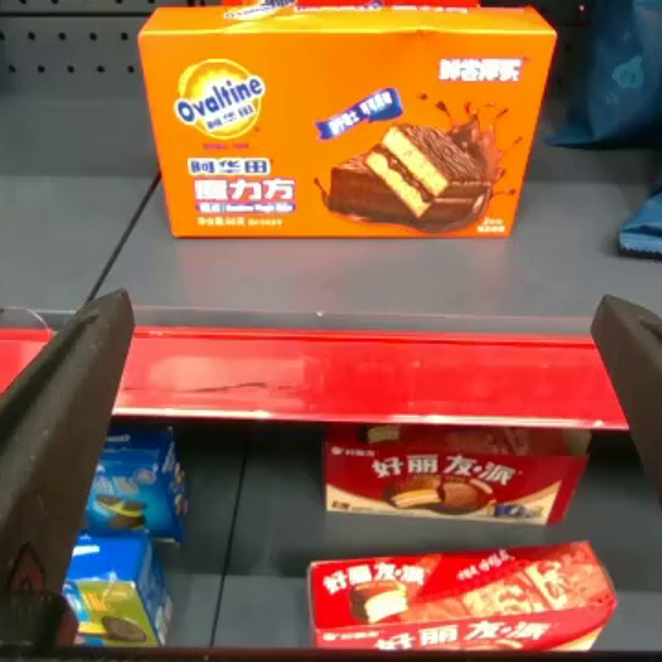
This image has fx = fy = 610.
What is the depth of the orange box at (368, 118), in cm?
28.4
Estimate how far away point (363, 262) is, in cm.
30.5
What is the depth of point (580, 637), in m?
0.481
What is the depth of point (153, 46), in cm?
25.0
